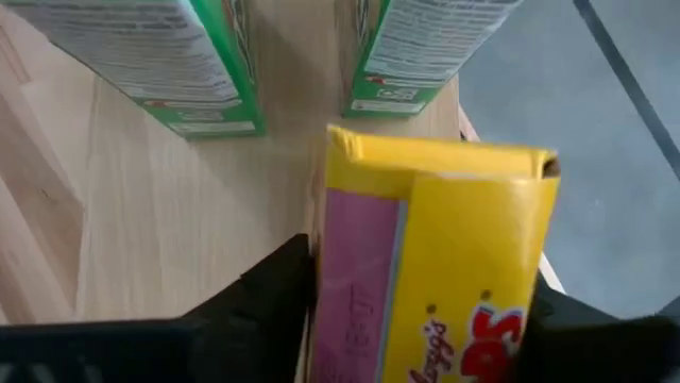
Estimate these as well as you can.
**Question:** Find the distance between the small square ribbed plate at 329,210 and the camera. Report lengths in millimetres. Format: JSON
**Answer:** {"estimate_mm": null}

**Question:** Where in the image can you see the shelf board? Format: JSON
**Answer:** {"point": [138, 213]}

